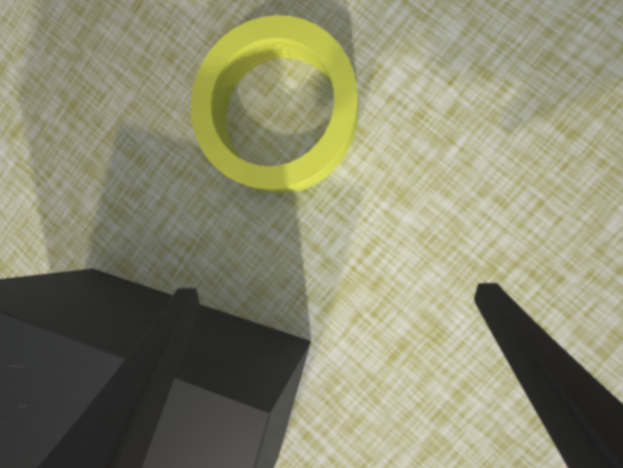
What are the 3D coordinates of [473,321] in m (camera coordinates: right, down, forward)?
(0.099, 0.054, 0.218)

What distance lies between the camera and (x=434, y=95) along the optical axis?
0.223 metres

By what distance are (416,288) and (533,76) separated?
0.471 ft

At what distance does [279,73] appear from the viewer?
23.9cm

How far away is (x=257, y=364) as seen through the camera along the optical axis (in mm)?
176

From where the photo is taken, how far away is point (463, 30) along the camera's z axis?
8.67 inches

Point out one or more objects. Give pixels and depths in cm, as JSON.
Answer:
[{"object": "box", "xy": [80, 345], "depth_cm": 15.2}]

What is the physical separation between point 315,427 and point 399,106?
8.42 inches

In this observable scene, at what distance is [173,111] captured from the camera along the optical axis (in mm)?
251

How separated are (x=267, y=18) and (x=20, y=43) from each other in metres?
0.201

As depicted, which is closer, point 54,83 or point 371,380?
point 371,380

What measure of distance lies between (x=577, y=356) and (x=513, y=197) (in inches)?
3.94

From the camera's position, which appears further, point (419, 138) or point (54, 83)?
point (54, 83)

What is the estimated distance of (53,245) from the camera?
0.266m

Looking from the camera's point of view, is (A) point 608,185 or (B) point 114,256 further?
(B) point 114,256

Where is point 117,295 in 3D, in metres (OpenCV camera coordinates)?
(-0.119, 0.038, 0.219)

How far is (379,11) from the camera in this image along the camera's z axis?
9.00 inches

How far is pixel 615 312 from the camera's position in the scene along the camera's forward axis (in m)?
0.205
